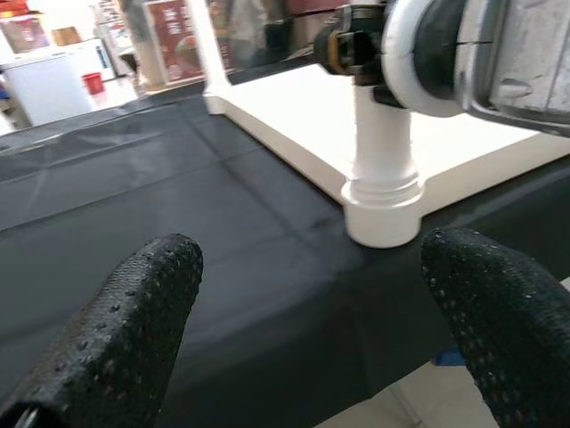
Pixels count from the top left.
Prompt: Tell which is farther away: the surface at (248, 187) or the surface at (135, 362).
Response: Farther: the surface at (248, 187)

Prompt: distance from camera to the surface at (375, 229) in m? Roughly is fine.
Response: I'd say 0.23 m.

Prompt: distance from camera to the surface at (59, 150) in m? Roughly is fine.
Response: Close to 0.54 m.

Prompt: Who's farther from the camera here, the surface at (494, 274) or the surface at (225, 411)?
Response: The surface at (225, 411).

